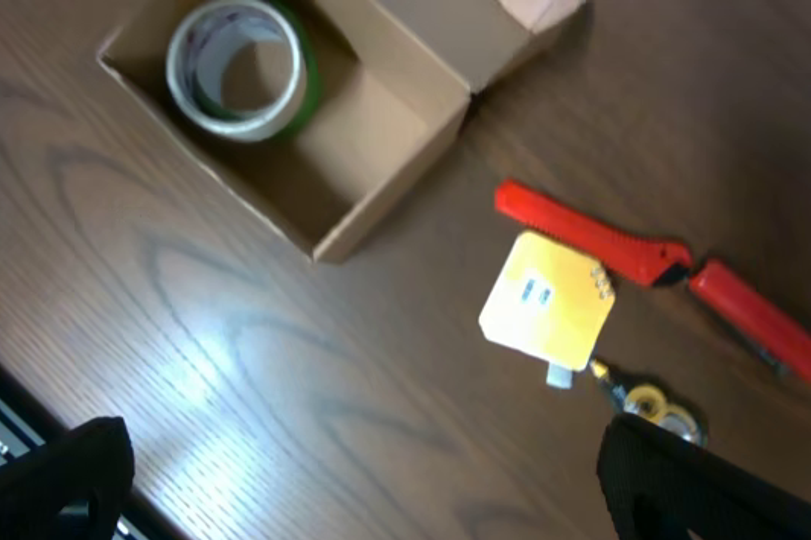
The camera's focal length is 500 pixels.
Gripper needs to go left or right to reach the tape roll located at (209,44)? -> left
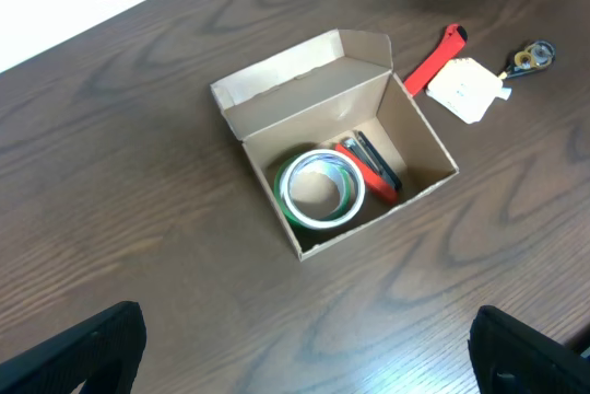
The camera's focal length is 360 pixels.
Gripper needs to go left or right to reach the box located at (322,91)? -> right
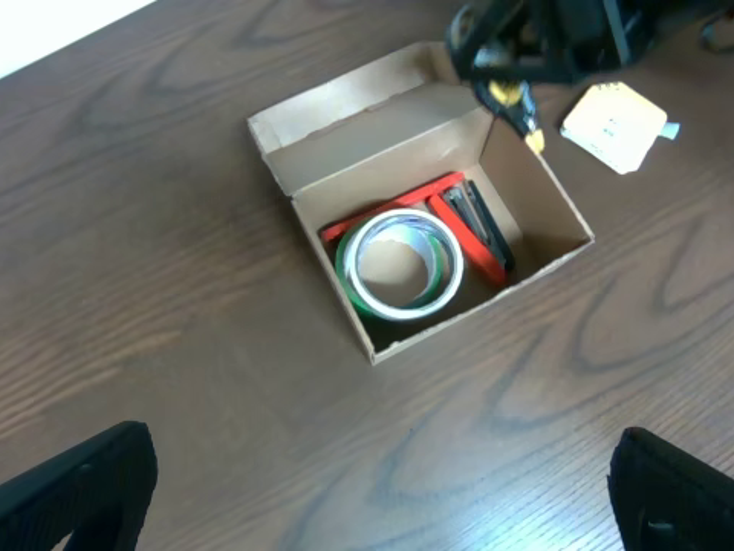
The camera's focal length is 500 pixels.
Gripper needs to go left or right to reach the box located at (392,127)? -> right
